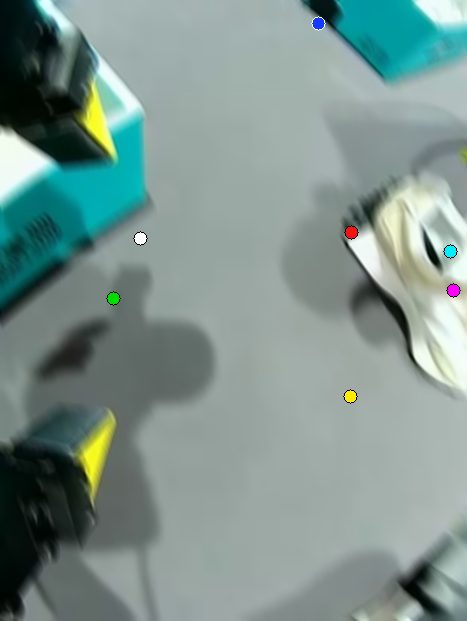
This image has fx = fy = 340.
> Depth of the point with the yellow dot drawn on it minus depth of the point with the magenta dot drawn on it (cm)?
Roughly 7.0cm.
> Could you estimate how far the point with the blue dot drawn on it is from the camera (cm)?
Roughly 37.3cm.
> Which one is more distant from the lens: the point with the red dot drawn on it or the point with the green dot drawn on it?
The point with the red dot drawn on it.
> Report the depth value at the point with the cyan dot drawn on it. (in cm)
Roughly 30.8cm.
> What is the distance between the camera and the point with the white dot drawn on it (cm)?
Roughly 30.3cm.
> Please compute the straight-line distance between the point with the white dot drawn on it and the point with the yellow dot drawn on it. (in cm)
Roughly 26.3cm.
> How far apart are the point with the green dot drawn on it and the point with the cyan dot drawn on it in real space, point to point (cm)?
Roughly 34.4cm.
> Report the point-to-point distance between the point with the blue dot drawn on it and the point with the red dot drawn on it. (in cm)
Roughly 35.9cm.
